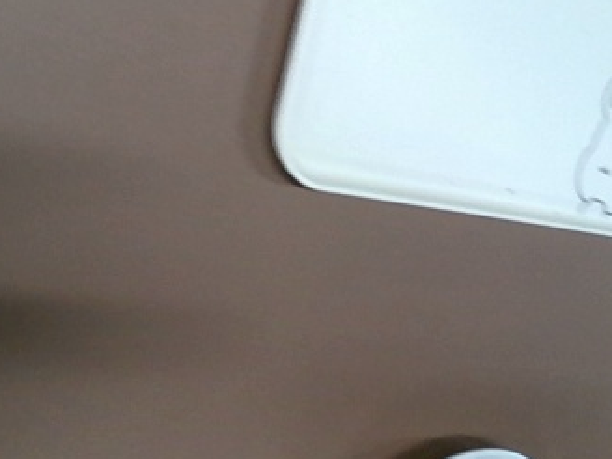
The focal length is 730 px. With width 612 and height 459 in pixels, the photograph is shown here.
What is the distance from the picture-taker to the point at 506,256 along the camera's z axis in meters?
0.475

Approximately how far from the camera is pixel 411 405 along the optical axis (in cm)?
46.5

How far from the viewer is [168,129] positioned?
1.072ft

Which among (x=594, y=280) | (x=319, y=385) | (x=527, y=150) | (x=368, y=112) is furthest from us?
(x=594, y=280)

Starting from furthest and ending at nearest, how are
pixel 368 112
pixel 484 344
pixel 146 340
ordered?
pixel 484 344
pixel 368 112
pixel 146 340

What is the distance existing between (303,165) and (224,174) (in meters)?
0.043

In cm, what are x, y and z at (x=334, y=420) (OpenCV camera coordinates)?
(1.7, 11.3, 43.3)

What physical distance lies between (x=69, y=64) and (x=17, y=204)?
6.3cm

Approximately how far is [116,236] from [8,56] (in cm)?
9.1

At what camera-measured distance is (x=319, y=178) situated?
0.376 meters

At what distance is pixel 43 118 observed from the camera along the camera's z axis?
0.296m

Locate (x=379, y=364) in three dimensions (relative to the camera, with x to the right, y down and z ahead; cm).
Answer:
(4.4, 8.1, 44.0)

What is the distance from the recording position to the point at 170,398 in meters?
0.366

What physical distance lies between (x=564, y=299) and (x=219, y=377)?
10.69 inches

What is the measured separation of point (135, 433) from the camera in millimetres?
361

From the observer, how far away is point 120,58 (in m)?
0.306

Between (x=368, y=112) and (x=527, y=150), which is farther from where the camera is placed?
(x=527, y=150)

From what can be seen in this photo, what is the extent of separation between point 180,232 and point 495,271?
22.5 centimetres

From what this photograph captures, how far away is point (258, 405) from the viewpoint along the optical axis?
1.306 feet

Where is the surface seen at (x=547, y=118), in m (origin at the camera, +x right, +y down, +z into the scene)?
(0.152, -0.070, 0.458)

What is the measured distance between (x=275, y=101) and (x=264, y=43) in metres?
0.029

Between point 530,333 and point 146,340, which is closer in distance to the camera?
point 146,340
